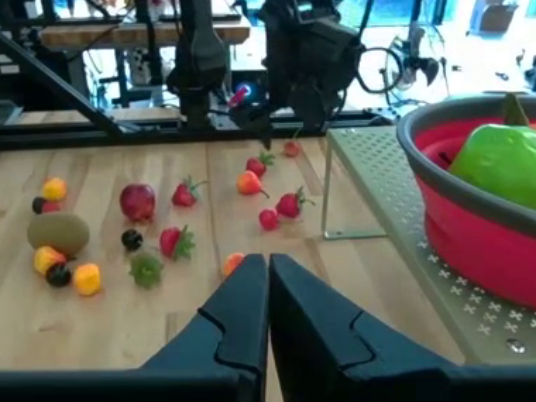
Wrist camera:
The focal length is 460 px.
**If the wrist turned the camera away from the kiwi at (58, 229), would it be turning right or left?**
right

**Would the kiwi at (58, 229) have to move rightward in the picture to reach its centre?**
yes

